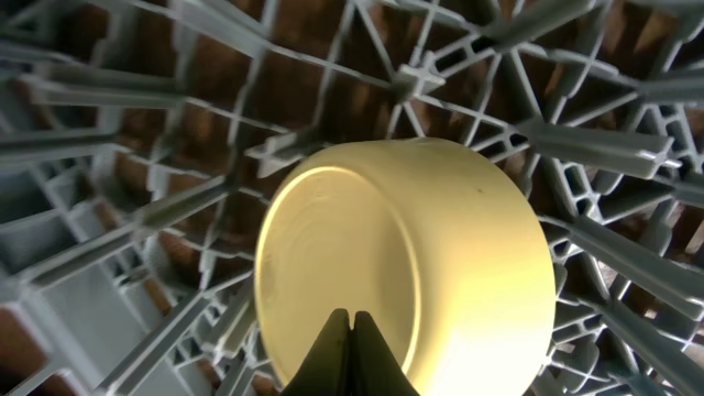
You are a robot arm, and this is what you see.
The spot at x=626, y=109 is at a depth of 17.6 centimetres.
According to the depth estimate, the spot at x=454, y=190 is 11.9 centimetres from the camera.
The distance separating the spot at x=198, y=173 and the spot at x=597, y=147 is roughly 18.8 centimetres.
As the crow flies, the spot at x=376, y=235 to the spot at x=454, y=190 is 3.1 centimetres.
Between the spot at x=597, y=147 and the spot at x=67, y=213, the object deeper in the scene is the spot at x=67, y=213.
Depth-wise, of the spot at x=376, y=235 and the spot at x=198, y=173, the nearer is the spot at x=376, y=235.
